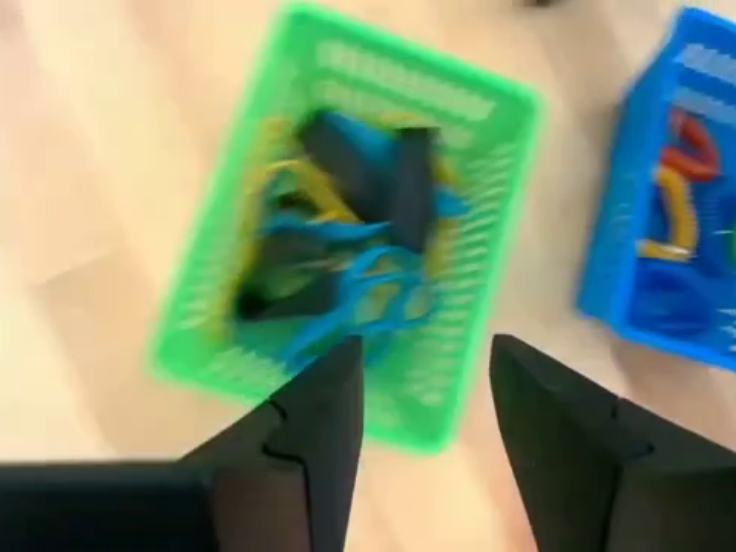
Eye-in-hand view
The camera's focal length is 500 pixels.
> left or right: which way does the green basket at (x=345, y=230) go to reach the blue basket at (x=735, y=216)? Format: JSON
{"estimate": "right"}
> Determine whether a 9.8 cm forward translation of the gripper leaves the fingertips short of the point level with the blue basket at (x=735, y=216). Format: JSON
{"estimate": true}
